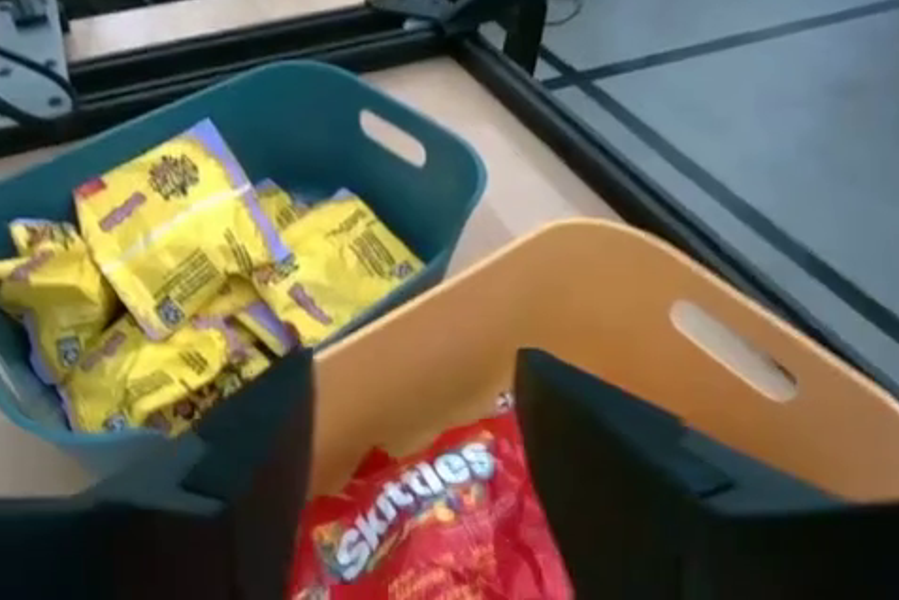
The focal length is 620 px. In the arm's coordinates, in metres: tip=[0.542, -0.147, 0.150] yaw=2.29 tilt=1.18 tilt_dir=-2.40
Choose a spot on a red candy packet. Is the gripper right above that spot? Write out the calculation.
Red candy packet: pixel (426, 516)
Where the gripper would land: (414, 570)
Error right in the picture ≈ 0.004 m
Error up in the picture ≈ 0.015 m
Picture right, in the arm's axes = (cos(yaw), sin(yaw)) = (cos(2.29), sin(2.29)) = (-0.659, 0.752)
Picture up, in the arm's axes = (-sin(yaw), cos(yaw)) = (-0.752, -0.659)
Move = error right × picture right + error up × picture up = 0.004 × (-0.659, 0.752) + 0.015 × (-0.752, -0.659) = (-0.014, -0.007) m
New position = tip + move = (0.542, -0.147) + (-0.014, -0.007) = (0.528, -0.154) m
Length of the move = √((-0.014)² + (-0.007)²) = 0.016 m
Lined up (within 0.02 m)? 0.016 < 0.02, so yes
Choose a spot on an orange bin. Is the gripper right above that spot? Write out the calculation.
Orange bin: pixel (811, 421)
Where the gripper would land: (414, 570)
Error right in the picture ≈ 0.131 m
Error up in the picture ≈ 0.043 m
Picture right, in the arm's axes = (cos(yaw), sin(yaw)) = (cos(2.29), sin(2.29)) = (-0.659, 0.752)
Picture up, in the arm's axes = (-sin(yaw), cos(yaw)) = (-0.752, -0.659)
Move = error right × picture right + error up × picture up = 0.131 × (-0.659, 0.752) + 0.043 × (-0.752, -0.659) = (-0.119, 0.070) m
New position = tip + move = (0.542, -0.147) + (-0.119, 0.070) = (0.423, -0.077) m
Length of the move = √((-0.119)² + 0.070²) = 0.138 m
Lined up (within 0.02 m)? 0.138 ≥ 0.02, so no
